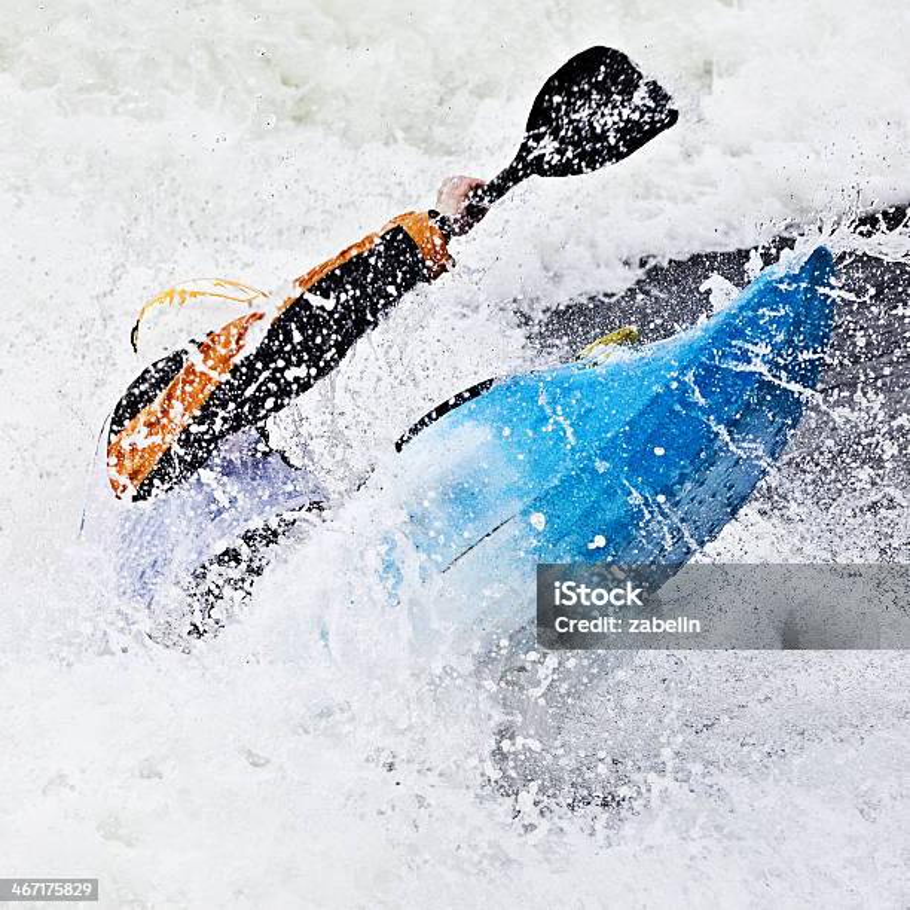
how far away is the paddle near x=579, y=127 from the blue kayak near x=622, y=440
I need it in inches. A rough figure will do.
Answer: about 33 in
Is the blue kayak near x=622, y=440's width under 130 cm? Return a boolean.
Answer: true
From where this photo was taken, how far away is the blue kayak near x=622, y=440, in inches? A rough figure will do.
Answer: about 161 in
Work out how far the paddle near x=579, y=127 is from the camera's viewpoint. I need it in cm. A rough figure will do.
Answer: about 422 cm
